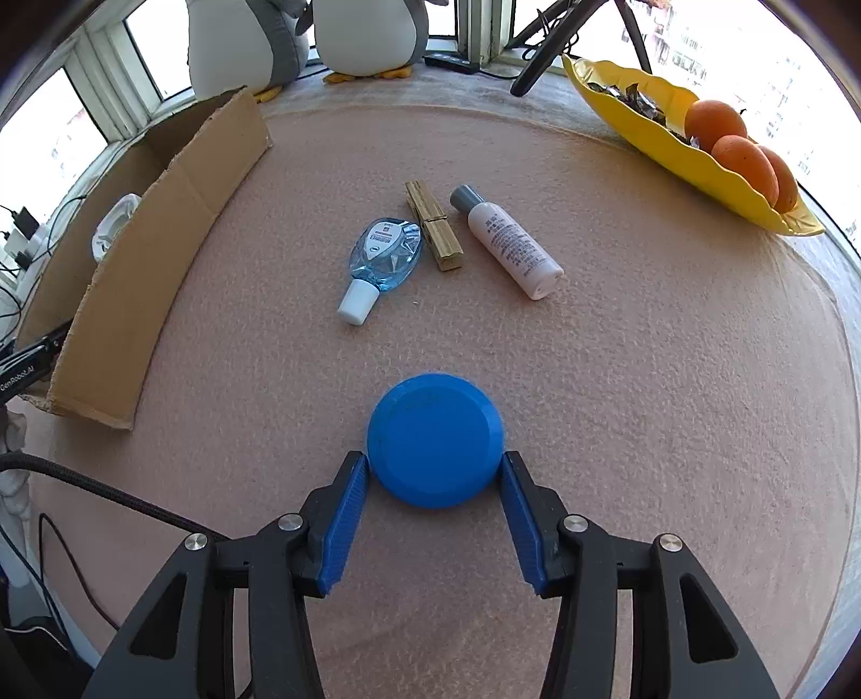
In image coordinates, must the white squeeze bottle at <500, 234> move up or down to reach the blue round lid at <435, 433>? down
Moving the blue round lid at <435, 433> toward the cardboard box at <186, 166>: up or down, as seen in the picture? up
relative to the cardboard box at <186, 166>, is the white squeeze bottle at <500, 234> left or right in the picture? right
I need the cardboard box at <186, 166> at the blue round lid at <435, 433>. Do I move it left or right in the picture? right
